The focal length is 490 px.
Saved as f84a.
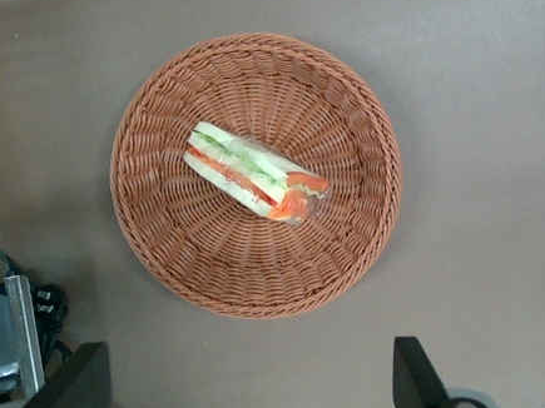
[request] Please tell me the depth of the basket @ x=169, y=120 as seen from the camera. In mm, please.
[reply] 526 mm
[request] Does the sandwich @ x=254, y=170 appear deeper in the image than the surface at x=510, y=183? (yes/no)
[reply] No
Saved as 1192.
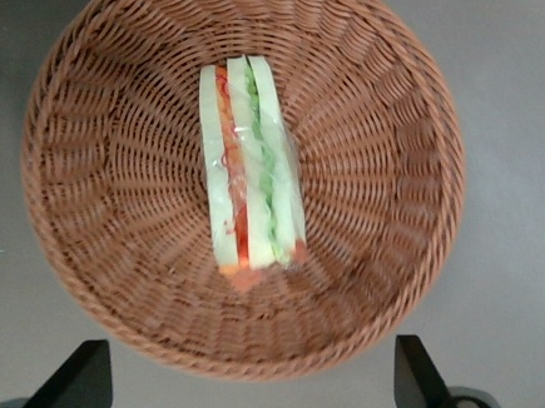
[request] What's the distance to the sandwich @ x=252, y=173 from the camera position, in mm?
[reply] 280 mm
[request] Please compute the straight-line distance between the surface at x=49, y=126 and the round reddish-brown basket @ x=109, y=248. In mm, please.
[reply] 100 mm
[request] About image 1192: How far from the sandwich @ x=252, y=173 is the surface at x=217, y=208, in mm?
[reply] 28 mm
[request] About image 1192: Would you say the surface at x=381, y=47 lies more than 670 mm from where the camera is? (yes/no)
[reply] No
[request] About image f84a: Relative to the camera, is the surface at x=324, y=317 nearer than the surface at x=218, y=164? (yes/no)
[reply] No
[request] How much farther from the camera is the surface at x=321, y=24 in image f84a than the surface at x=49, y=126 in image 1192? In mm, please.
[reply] 176 mm
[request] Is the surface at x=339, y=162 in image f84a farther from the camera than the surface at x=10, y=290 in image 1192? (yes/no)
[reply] Yes
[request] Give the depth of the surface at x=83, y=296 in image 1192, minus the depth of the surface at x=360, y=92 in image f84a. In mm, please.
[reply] -104 mm
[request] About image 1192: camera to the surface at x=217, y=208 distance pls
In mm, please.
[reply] 272 mm
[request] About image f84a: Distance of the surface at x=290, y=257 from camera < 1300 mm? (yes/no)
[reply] Yes
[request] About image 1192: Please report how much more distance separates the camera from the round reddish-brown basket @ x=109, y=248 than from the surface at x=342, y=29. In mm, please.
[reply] 68 mm
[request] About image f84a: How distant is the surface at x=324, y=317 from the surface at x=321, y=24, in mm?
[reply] 336 mm
